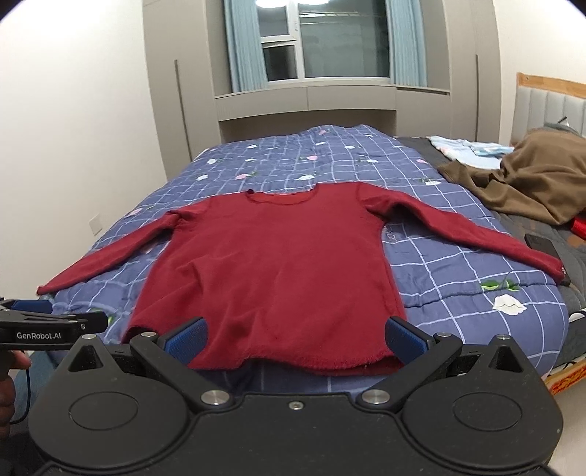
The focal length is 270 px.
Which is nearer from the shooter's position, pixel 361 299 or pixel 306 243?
pixel 361 299

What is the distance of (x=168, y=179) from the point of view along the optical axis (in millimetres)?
2095

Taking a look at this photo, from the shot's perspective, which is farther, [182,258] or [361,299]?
[182,258]

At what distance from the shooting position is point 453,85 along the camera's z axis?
158.4 centimetres

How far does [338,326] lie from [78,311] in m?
0.402

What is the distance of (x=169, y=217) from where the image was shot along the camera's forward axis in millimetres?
525

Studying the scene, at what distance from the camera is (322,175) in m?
0.754

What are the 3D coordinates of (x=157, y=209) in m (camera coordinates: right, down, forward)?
(-0.377, -0.118, 0.672)

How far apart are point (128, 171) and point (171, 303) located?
68.20 inches

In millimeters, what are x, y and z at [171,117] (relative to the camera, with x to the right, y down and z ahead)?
(-983, -1076, 1814)

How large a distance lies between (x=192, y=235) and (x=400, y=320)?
1.512 ft

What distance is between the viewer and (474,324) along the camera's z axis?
0.242m

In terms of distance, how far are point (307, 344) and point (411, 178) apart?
24.27 inches

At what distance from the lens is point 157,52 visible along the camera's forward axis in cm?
151.0

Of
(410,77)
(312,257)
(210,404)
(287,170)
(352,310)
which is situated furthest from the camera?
(410,77)

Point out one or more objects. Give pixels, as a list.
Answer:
- dark phone (546, 245)
- brown garment (531, 183)

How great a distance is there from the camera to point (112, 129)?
135.5 centimetres

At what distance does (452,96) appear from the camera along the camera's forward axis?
1.636 metres
